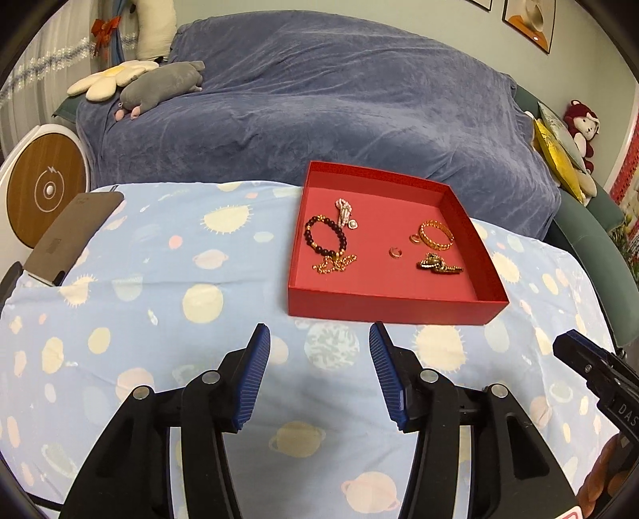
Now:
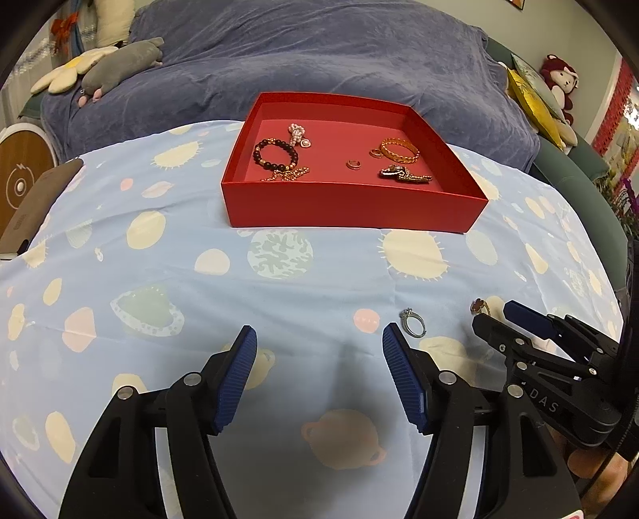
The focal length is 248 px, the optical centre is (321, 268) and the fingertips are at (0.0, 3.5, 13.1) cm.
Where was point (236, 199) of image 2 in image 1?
[300, 301]
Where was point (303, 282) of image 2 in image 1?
[351, 376]
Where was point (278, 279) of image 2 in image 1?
[330, 370]
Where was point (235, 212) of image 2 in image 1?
[296, 308]
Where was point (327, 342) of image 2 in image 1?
[366, 423]
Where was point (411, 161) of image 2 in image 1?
[446, 248]
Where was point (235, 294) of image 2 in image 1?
[292, 381]
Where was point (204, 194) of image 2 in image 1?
[260, 274]
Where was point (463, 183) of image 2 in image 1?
[489, 282]
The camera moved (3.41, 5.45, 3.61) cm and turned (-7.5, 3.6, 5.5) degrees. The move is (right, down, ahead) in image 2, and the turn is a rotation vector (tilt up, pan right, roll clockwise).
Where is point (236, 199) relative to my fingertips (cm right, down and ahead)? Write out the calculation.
Same point in image 1: (300, 301)
Lens distortion: too large to triangulate
Estimated depth ≈ 17.8 cm
Right of the camera ≈ -6.5 cm
Down from the camera ≈ -5.3 cm
Offset = (right, down, depth) - fingertips = (-6.5, -5.3, 17.8) - (0.0, 3.5, 13.1) = (-6.5, -8.8, 4.7) cm
Between the fingers? no
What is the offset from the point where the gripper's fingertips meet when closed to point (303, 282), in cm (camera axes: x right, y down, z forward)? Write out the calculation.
Same point in image 1: (351, 376)
Lens distortion: too large to triangulate
Estimated depth ≈ 18.3 cm
Right of the camera = (x - centre x) * depth / focal length = (303 - 321) * 18.3 / 248 = -1.3 cm
Down from the camera = (y - centre y) * depth / focal length = (282 - 268) * 18.3 / 248 = 1.0 cm
Offset = (right, down, depth) - fingertips = (-1.3, 1.0, 18.3) - (0.0, 3.5, 13.1) = (-1.3, -2.5, 5.2) cm
Between the fingers? no
